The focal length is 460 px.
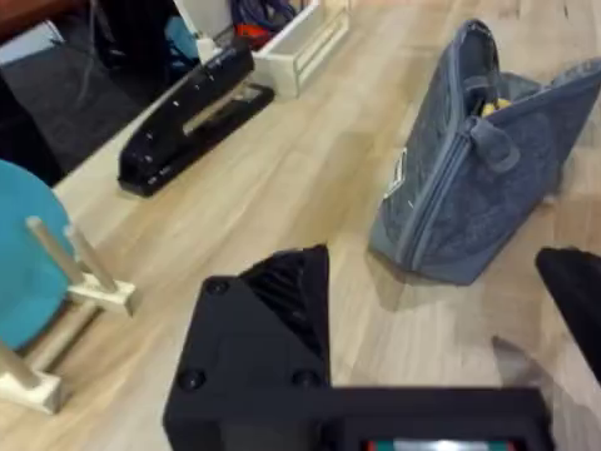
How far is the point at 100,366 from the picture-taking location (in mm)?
278

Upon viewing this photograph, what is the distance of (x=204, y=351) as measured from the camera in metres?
0.13

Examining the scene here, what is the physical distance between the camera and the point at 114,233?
0.36m

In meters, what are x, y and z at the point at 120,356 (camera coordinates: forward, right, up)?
(0.281, -0.108, -0.079)

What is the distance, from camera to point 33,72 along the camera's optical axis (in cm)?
255.5

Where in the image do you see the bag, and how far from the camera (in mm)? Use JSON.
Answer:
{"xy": [465, 206], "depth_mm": 266}

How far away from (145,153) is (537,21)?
0.52m

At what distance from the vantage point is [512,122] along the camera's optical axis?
0.27 m

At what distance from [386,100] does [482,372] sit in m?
0.31

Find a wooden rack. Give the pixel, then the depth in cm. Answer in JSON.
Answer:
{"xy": [28, 383], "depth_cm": 24.8}

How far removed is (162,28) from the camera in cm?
213.8

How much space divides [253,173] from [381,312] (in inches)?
7.10

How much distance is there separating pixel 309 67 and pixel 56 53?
2714mm

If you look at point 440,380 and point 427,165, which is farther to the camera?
point 427,165

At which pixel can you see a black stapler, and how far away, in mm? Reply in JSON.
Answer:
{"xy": [193, 115], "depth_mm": 415}

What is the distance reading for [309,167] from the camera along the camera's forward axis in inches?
15.77

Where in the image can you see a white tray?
(297, 46)

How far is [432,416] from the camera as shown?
0.09 metres

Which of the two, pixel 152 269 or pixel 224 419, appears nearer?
pixel 224 419

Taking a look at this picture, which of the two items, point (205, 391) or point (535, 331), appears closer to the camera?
point (205, 391)

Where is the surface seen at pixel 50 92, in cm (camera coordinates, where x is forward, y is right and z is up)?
(235.3, -123.5, 66.1)
